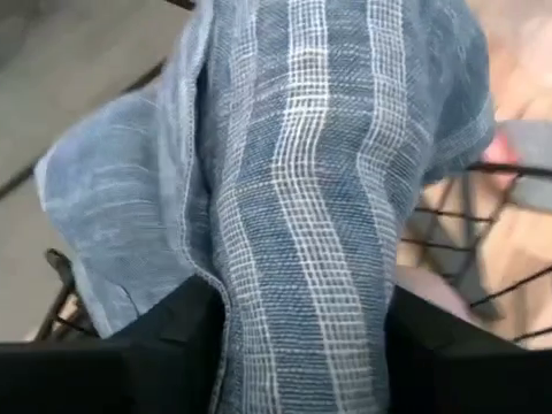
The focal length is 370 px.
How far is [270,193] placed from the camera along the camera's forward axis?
3.02 inches

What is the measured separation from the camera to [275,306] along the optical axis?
7.1 cm

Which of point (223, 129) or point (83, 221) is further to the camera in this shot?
point (83, 221)

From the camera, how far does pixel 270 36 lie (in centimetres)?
8.6

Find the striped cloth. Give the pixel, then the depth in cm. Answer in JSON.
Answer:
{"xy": [301, 286], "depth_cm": 7.2}

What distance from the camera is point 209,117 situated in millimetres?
93

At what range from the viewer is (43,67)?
6.356 feet

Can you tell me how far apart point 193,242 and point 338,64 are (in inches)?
2.07

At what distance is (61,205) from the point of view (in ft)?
0.440

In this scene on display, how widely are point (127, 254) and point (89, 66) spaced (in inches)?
83.80

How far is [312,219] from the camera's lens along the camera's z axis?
7.5cm

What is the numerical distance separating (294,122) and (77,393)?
2.45 inches

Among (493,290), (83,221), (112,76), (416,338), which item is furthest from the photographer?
(112,76)

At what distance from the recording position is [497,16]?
416 mm

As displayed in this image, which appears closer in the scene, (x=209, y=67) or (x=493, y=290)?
(x=209, y=67)

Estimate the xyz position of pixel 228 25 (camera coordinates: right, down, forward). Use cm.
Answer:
(-1.2, -4.5, 9.3)

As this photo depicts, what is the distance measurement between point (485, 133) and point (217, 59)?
0.324ft

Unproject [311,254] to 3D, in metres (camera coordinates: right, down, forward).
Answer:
(0.007, 0.009, 0.073)
